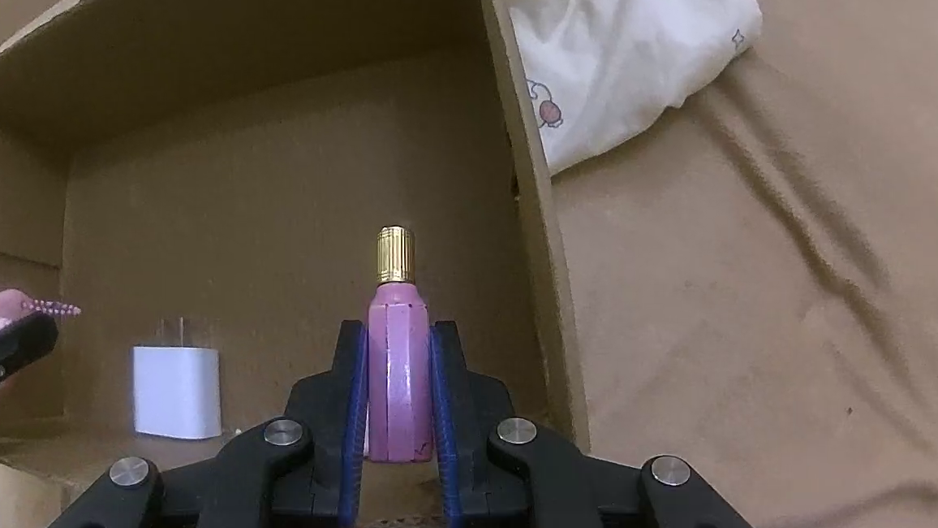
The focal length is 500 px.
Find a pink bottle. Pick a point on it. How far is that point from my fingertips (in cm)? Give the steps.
Where the fingertips would meet: at (403, 348), depth ≈ 12.9 cm
Pink bottle: at (396, 313), depth ≈ 11.9 cm
Ahead = object depth - fingertip depth = 11.9 - 12.9 = -1.0 cm
Right of the fingertips ≈ -0.2 cm
Down from the fingertips ≈ -1.2 cm
Straight-line distance = sqrt(ahead^2 + right^2 + down^2) = sqrt((-1.0)^2 + (-0.2)^2 + (-1.2)^2) = 1.6 cm
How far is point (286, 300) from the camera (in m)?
0.219
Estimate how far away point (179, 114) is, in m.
0.262
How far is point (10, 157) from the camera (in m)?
0.229
